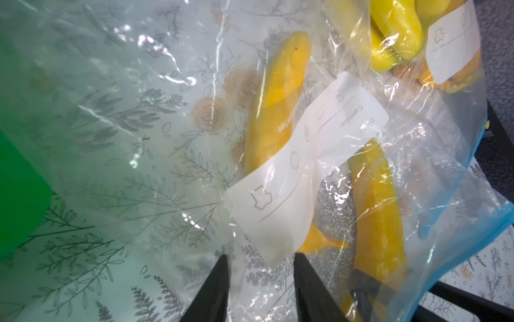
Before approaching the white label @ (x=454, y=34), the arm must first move one hundred eighty-two millimetres to the right and one hundred ten millimetres up.
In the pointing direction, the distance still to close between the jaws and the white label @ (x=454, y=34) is one hundred thirty-eight millimetres.
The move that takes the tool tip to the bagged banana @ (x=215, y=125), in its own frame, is thirty-six millimetres to the left, forty-five millimetres up and eighty-one millimetres forward.
